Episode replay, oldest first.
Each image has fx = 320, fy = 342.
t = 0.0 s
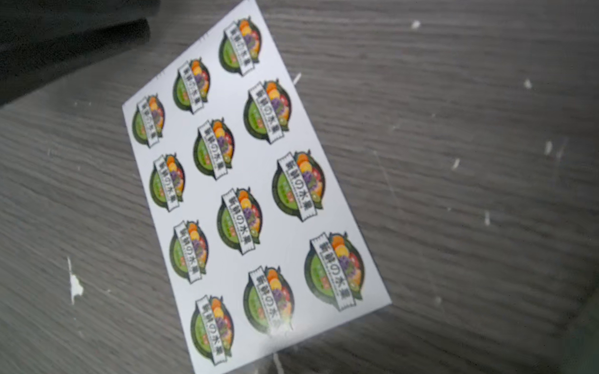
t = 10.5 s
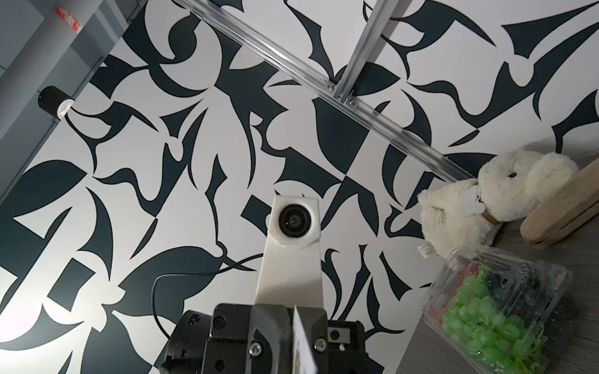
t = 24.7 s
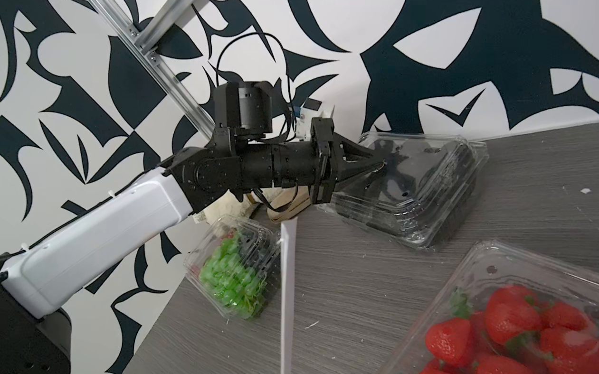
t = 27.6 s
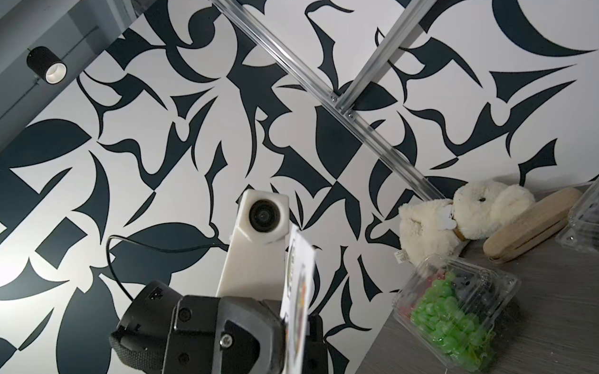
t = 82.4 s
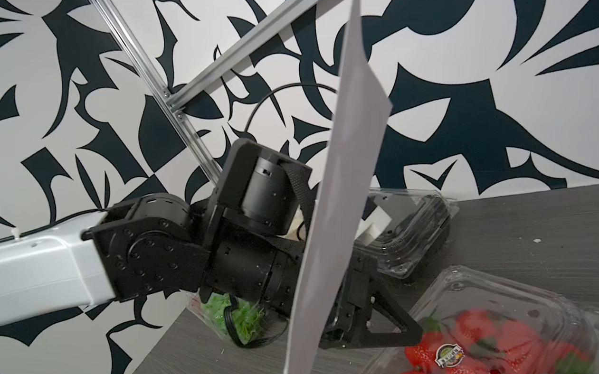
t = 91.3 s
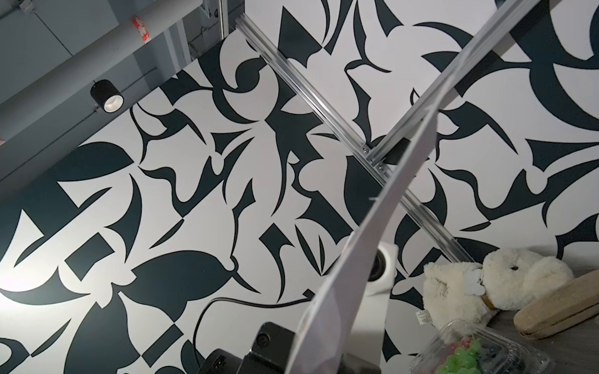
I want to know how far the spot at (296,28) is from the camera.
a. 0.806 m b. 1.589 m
a.

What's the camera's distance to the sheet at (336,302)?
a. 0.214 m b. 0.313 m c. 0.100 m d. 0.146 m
c.

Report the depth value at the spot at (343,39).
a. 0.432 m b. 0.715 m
b.

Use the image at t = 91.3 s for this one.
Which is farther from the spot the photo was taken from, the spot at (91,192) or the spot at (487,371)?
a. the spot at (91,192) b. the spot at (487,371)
a.

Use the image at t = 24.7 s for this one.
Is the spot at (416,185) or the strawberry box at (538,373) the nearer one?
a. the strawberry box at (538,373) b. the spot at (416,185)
a.

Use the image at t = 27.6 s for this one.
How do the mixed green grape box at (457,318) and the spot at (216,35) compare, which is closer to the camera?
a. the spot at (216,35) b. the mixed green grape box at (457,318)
b.

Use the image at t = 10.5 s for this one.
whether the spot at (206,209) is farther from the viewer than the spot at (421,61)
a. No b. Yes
b.

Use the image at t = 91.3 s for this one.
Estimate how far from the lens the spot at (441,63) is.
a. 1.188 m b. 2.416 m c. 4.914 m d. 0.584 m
d.

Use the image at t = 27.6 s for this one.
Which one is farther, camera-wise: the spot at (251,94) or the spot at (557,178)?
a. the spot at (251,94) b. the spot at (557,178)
a.

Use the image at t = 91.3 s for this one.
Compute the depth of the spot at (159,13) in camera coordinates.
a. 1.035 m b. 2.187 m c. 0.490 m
b.

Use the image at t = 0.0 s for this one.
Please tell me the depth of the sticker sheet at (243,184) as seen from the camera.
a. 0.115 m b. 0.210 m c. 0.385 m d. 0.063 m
a.

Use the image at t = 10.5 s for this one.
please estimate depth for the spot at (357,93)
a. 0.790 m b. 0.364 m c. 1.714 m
a.

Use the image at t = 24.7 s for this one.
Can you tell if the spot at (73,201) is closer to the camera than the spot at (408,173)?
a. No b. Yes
a.

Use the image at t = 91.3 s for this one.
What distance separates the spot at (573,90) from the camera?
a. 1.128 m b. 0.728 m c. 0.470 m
c.

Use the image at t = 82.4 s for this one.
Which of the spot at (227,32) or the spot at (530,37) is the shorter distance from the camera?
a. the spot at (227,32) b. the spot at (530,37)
b.

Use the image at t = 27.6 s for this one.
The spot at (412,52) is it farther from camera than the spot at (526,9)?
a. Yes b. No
a.

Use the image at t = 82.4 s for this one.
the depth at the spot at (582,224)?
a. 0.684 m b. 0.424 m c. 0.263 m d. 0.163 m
b.

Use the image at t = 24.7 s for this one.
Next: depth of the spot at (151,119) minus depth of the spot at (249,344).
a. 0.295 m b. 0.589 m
a.

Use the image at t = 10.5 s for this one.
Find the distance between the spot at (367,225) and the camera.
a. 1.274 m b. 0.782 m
b.

